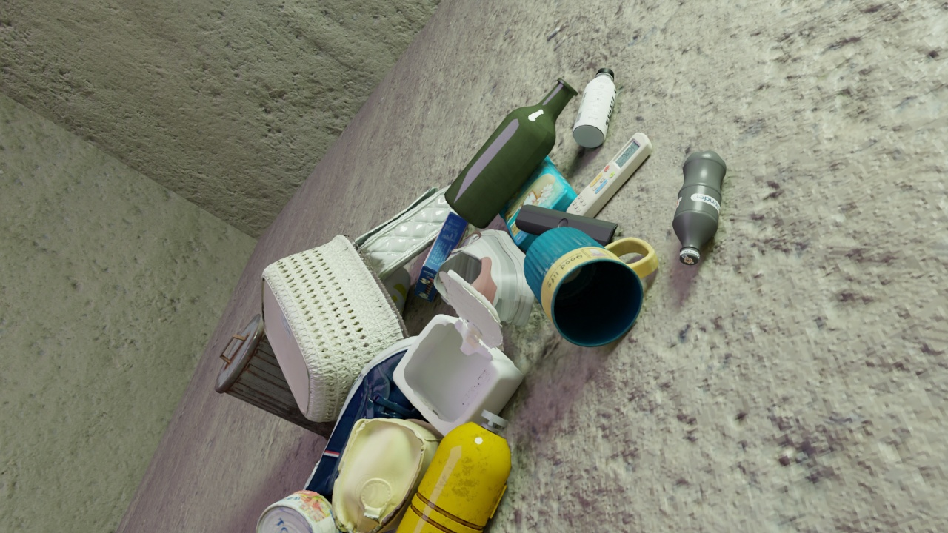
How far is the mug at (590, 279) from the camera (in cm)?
62.9
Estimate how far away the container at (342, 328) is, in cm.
90.5
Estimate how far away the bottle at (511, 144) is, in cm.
85.4
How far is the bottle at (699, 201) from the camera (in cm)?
57.7
